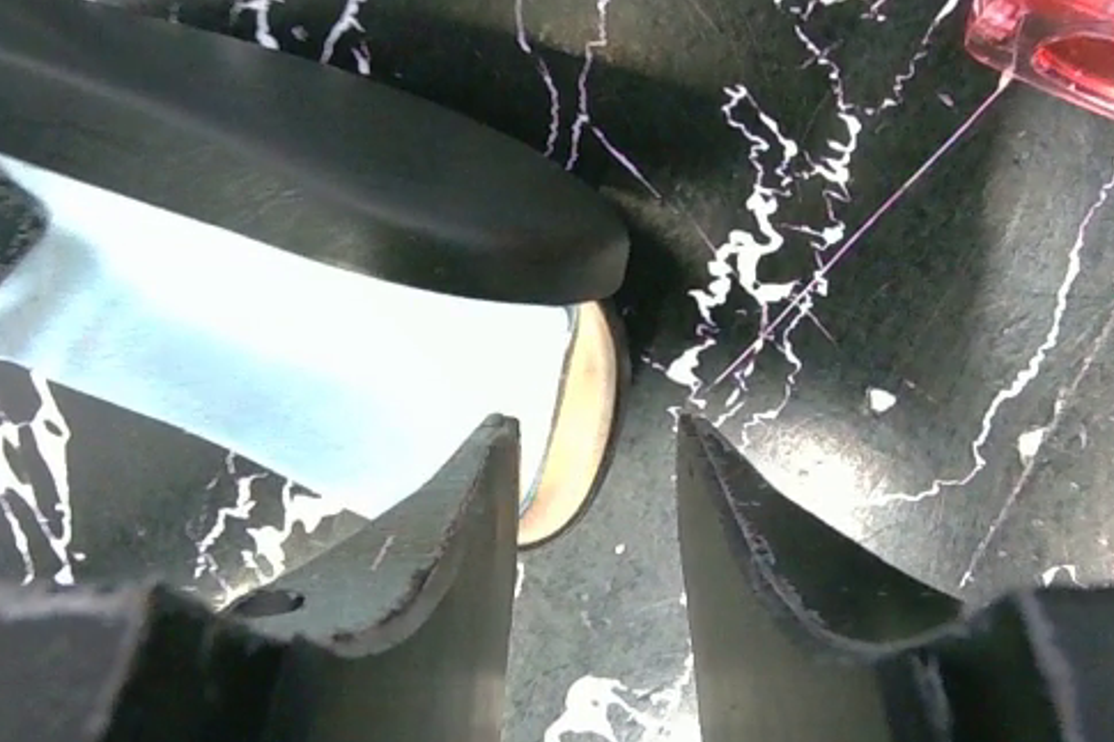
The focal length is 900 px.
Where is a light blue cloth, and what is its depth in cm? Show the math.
Position in the image: (345, 380)
Opposite edges: (0, 287), (548, 435)
Size in the image = √((548 - 0)² + (435 - 287)²) = 568 px
Real size ≈ 12.2 cm
Distance = focal length × real size / size in the image = 900 × 12.2 / 568 = 19.3 cm
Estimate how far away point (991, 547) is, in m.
0.168
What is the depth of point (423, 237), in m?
0.116
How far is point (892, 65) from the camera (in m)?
0.149
